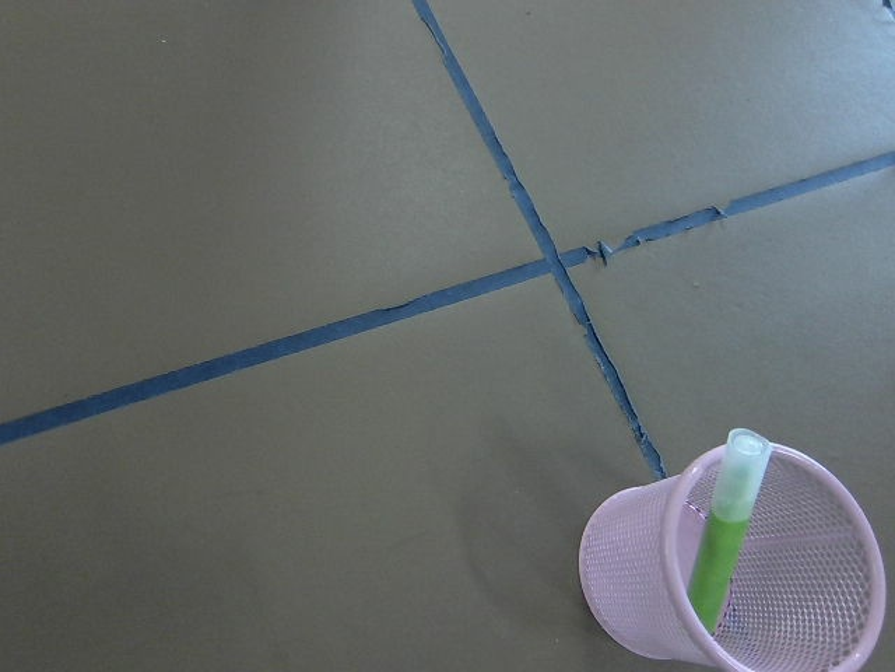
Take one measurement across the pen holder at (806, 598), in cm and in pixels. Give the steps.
Physical size ~ 12.6 cm
Opposite edges: (579, 558), (880, 558)
Size in pixels = 880 - 579 = 301 px
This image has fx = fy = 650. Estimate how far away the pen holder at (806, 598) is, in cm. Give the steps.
Depth = focal length * physical size / size in pixels = 650 * 12.6 / 301 = 27.2 cm
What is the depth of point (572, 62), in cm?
45.2
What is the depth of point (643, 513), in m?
0.275
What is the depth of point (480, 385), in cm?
35.3
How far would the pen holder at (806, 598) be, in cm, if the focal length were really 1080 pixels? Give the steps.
Depth = focal length * physical size / size in pixels = 1080 * 12.6 / 301 = 45.2 cm
